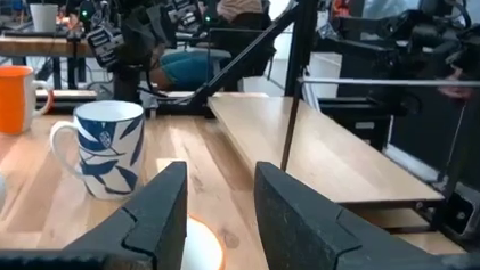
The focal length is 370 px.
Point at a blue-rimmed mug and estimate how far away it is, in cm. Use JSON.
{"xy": [106, 124], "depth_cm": 41.3}
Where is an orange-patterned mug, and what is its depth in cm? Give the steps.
Location: (8, 83)
Edge pixels: (12, 66), (23, 131)
Apparent span = √((23 − 12)² + (131 − 66)²) = 66 px
Actual span ≈ 11.7 cm
Depth = focal length × actual span ÷ apparent span = 370 × 11.7 ÷ 66 = 65.6 cm
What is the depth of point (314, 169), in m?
0.466
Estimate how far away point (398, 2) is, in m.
2.332
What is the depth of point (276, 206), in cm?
8.5
